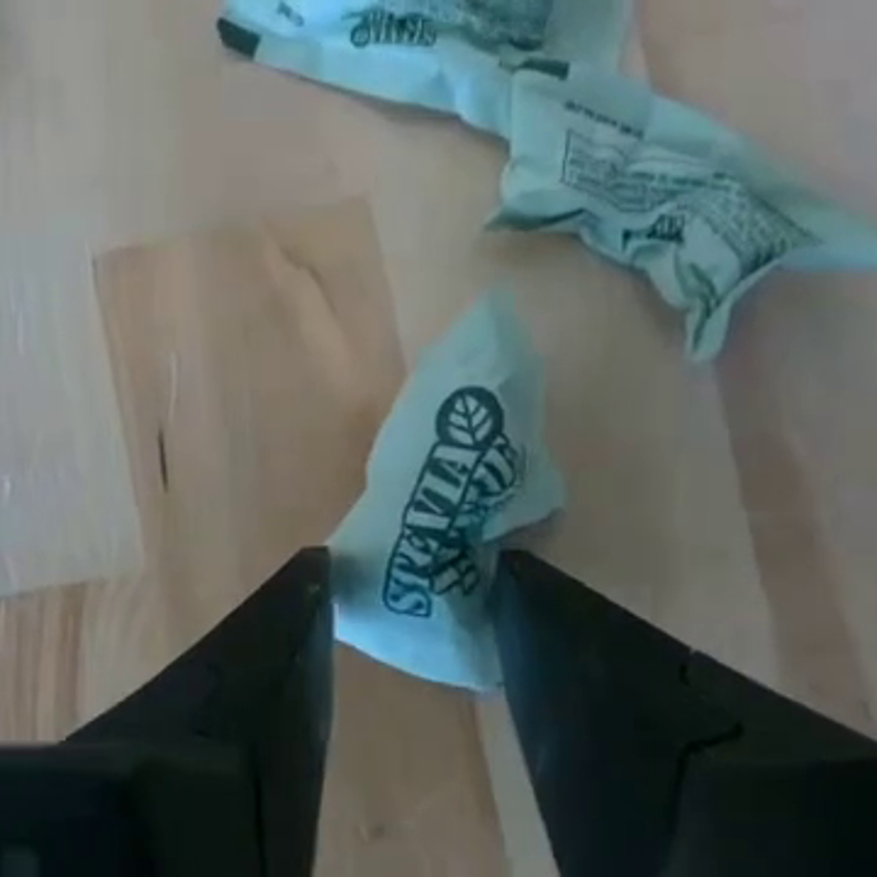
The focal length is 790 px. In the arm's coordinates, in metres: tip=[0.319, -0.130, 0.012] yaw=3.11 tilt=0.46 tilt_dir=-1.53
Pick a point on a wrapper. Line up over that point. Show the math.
Wrapper: at (451, 517)
Where the gripper would land: (418, 583)
Gap right in the picture ≈ 0.004 m
Gap up in the picture ≈ 0.009 m
Picture right, in the arm's axes = (cos(yaw), sin(yaw)) = (cos(3.11), sin(3.11)) = (-1.000, 0.032)
Picture up, in the arm's axes = (-sin(yaw), cos(yaw)) = (-0.032, -1.000)
Move = gap right × picture right + gap up × picture up = 0.004 × (-1.000, 0.032) + 0.009 × (-0.032, -1.000) = (-0.004, -0.009) m
New position = tip + move = (0.319, -0.130) + (-0.004, -0.009) = (0.315, -0.139) m
Distance to move = √((-0.004)² + (-0.009)²) = 0.010 m
Lined up before moving (within 0.02 m)? 0.010 < 0.02, so yes
